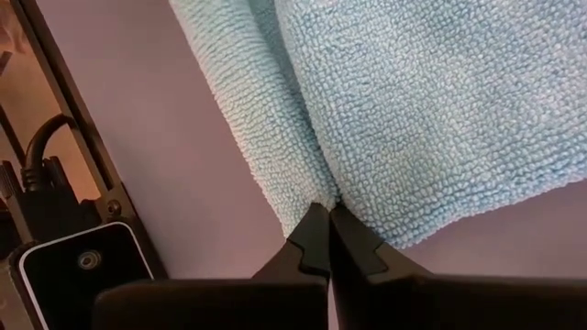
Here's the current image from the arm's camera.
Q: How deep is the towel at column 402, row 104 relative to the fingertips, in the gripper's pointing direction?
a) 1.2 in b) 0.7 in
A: b
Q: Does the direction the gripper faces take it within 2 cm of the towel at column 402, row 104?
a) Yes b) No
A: b
